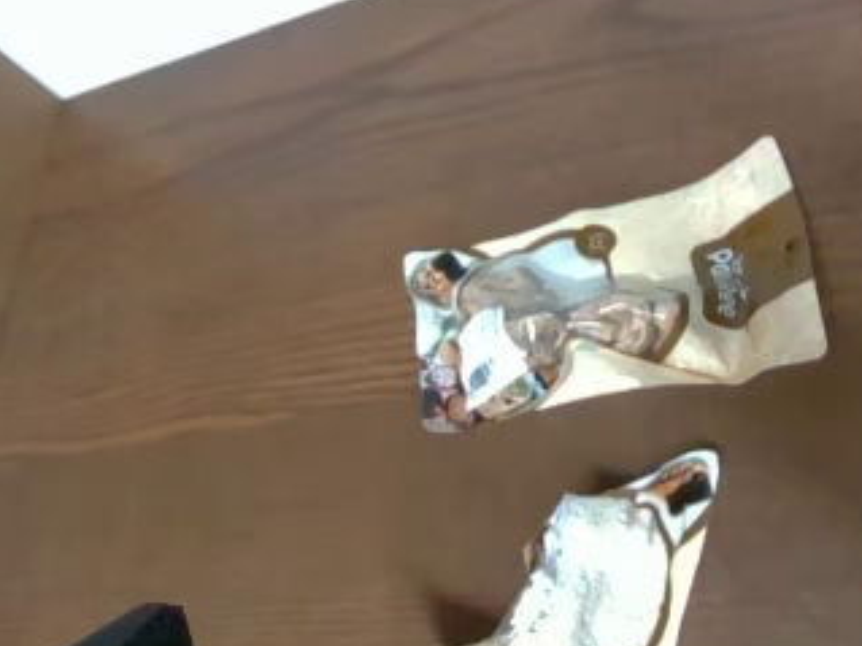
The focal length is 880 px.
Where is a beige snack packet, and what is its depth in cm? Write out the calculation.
Pixel: (649, 293)
Edges: (420, 367), (806, 243)
Apparent size = √((806 − 420)² + (367 − 243)²) = 405 px
True size ≈ 21.2 cm
Depth = focal length × true size / apparent size = 880 × 21.2 / 405 = 46.1 cm
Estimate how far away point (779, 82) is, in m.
0.51
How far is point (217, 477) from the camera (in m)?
0.56
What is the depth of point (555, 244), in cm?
52.3
